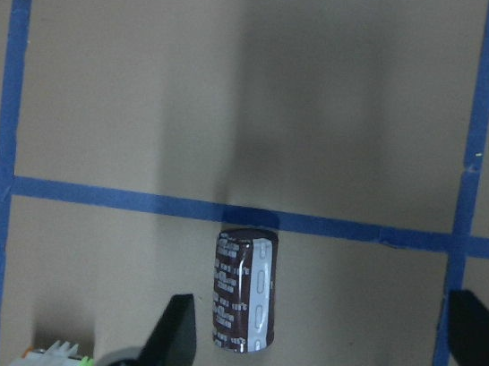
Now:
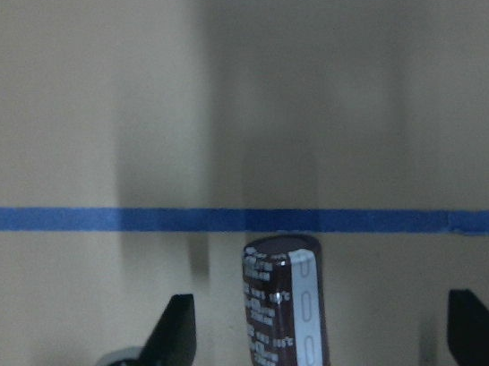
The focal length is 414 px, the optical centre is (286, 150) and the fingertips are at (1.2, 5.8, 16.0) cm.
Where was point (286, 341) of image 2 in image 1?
[241, 306]
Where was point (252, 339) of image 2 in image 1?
[215, 304]
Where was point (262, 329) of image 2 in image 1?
[225, 296]
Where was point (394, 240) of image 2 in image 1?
[336, 243]
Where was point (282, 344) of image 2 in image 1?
[238, 307]
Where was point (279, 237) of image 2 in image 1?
[248, 229]
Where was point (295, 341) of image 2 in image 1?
[249, 307]
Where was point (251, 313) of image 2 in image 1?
[218, 283]
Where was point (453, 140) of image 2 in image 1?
[395, 169]
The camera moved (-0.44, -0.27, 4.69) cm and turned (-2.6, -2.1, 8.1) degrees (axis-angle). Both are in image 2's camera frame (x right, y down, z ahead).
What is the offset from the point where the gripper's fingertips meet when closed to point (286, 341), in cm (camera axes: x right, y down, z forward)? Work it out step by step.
Match in image 1: (241, 306)
Lens distortion: small
Without the rotation = (241, 306) rotated by (2.6, 2.1, -8.1) degrees = (278, 288)
Parallax in y = 288 − 341 = -53 px
Pixels from centre = 288 − 150 = 138 px
Depth = (focal length × move down − pixels from centre × move ahead) ÷ parallax = (414 × (-0.27) − 138 × 4.69) ÷ (-53) = (-111.78 − 647.22) ÷ (-53) = -759 ÷ (-53) = 14.3 cm
Right of the camera = (x − centre x) × depth ÷ focal length = (286 − 286) × 14.3 ÷ 414 = 0.0 cm
Down from the camera = (y − centre y) × depth ÷ focal length = (341 − 150) × 14.3 ÷ 414 = 6.6 cm
Offset = (right, down, depth) − fingertips = (0.0, 6.6, 14.3) − (1.2, 5.8, 16.0) = (-1.2, 0.8, -1.7) cm
Is that point where the fingertips would close? yes
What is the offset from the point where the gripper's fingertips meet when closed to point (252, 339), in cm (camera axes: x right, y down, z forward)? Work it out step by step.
Match in image 1: (215, 304)
Lens distortion: small
Without the rotation = (215, 304) rotated by (2.6, 2.1, -8.1) degrees = (252, 290)
Parallax in y = 290 − 339 = -49 px
Pixels from centre = 290 − 150 = 140 px
Depth = (focal length × move down − pixels from centre × move ahead) ÷ parallax = (414 × (-0.27) − 140 × 4.69) ÷ (-49) = (-111.78 − 656.6) ÷ (-49) = -768.38 ÷ (-49) = 15.7 cm
Right of the camera = (x − centre x) × depth ÷ focal length = (252 − 286) × 15.7 ÷ 414 = -1.3 cm
Down from the camera = (y − centre y) × depth ÷ focal length = (339 − 150) × 15.7 ÷ 414 = 7.2 cm
Offset = (right, down, depth) − fingertips = (-1.3, 7.2, 15.7) − (1.2, 5.8, 16.0) = (-2.5, 1.4, -0.3) cm
Is that point where the fingertips would close? maybe
